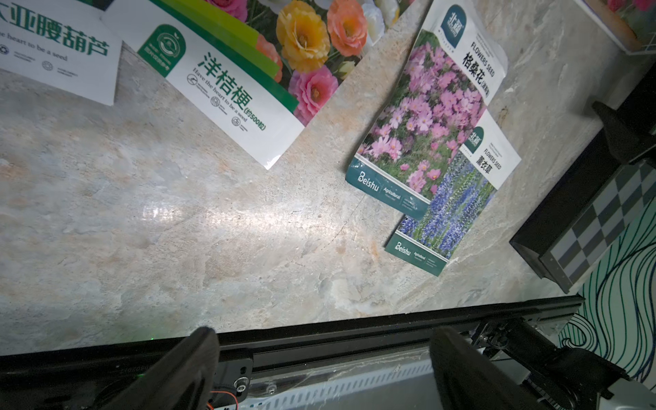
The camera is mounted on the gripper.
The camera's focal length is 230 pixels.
The camera depth at the spot at [463, 77] is 20.8 cm.
Along the camera's viewing axis, the spot at [498, 196] is 30.4 cm out.
In the depth comparison of the spot at [458, 356] and the spot at [52, 298], the closer one is the spot at [458, 356].
Measured from the camera, the closer of the spot at [512, 286] and the spot at [229, 332] is the spot at [229, 332].
Seen from the camera, the spot at [306, 254] lies at a depth of 23.0 cm.
The direct distance between the spot at [52, 298] and the spot at [458, 356] works out to 25.9 cm.
